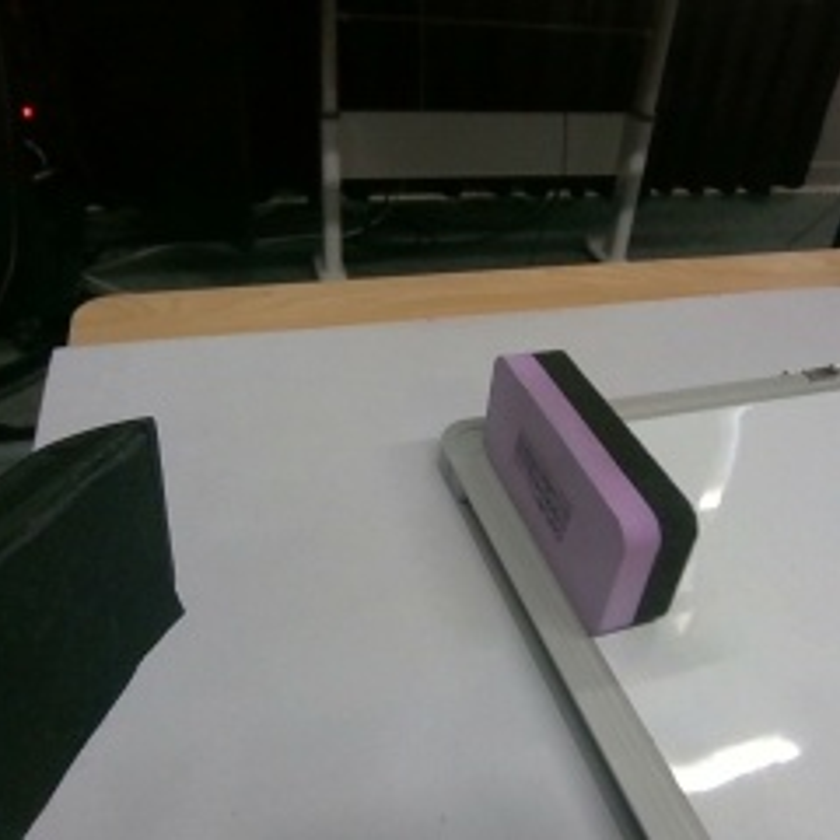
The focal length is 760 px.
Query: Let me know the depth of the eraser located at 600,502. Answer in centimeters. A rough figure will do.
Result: ~24cm.
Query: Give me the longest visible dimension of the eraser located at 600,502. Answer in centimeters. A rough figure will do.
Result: ~11cm.
